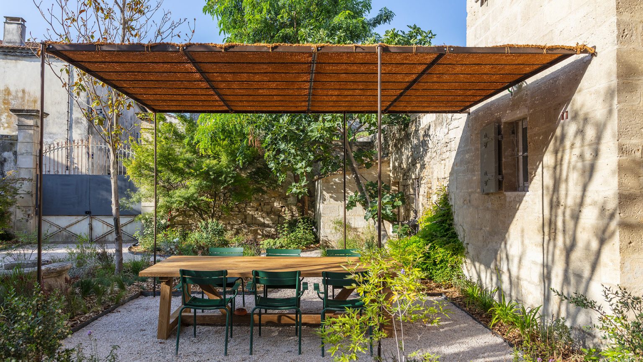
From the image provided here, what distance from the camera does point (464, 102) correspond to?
5.79m

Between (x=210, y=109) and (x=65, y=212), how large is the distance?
8.39 m

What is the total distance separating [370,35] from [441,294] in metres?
7.79

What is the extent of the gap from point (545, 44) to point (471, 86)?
2.96ft

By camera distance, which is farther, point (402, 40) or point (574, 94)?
point (402, 40)

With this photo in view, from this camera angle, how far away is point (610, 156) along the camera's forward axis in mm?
3365

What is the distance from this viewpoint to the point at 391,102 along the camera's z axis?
232 inches

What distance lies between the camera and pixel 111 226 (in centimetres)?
1191

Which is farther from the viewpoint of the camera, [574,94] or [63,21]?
[63,21]

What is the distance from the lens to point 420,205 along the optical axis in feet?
27.6

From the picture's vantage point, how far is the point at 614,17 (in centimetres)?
335

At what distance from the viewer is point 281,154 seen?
31.2 feet

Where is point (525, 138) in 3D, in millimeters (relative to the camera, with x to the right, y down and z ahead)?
(2588, -534, 4938)

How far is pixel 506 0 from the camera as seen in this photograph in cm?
514

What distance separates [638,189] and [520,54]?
5.10ft

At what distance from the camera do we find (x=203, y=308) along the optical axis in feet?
13.7

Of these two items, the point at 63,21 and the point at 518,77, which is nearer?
the point at 518,77

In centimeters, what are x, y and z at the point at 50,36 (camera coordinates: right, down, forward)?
(-458, -244, 658)

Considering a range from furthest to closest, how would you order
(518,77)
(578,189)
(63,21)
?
(63,21) > (518,77) > (578,189)

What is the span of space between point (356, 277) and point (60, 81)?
55.7ft

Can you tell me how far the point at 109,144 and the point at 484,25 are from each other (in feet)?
22.2

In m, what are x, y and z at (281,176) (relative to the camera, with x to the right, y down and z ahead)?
(-1.03, -0.12, 10.09)

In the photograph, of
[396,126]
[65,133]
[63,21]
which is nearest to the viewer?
[63,21]
